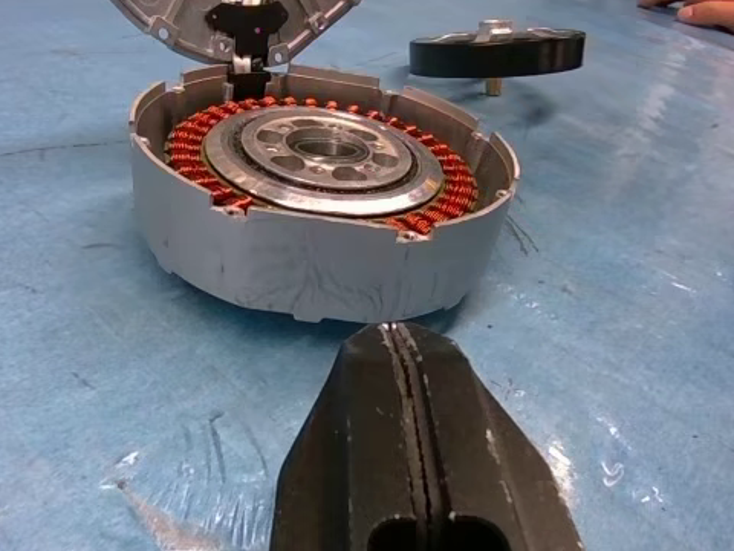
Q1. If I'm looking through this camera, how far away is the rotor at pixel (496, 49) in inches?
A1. About 10.5 in.

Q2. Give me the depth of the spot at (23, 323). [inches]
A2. About 4.8 in.

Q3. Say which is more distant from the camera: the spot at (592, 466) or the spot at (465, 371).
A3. The spot at (592, 466).

